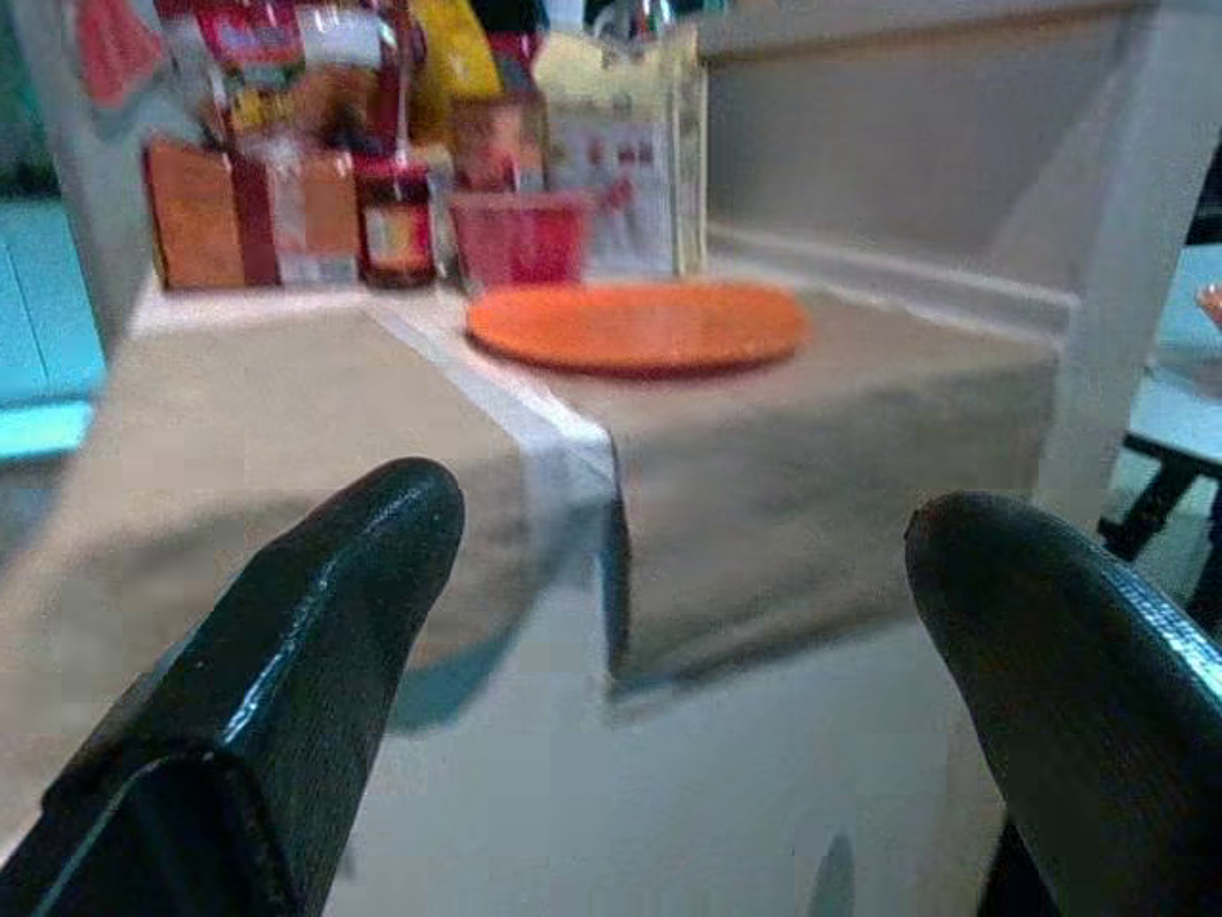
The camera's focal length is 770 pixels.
What is the distance between the camera and the red cup near (516, 237), in centimeters? Just the number. 60.9
how long is the dark jar actually, not in the image
I need it in centimeters. Just the number. 10.4
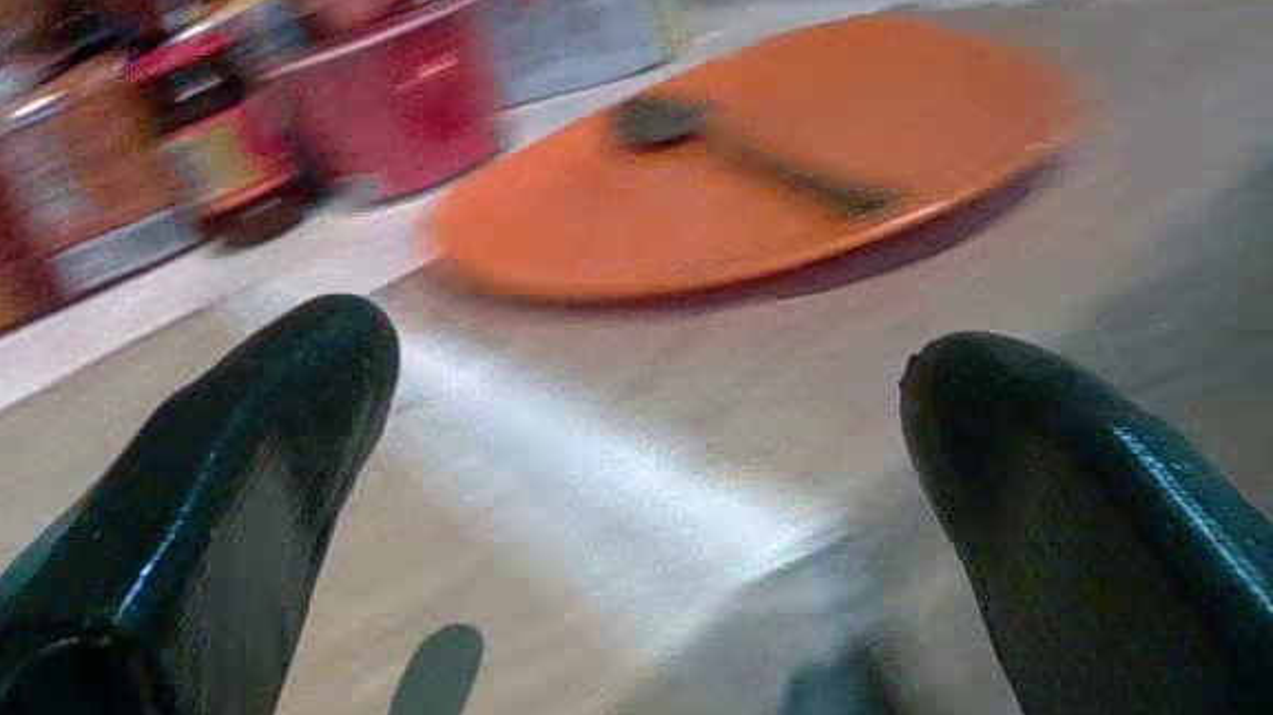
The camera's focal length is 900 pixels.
What is the distance between the camera and the red container near (395, 107), in centimeters? Just the number. 42.8
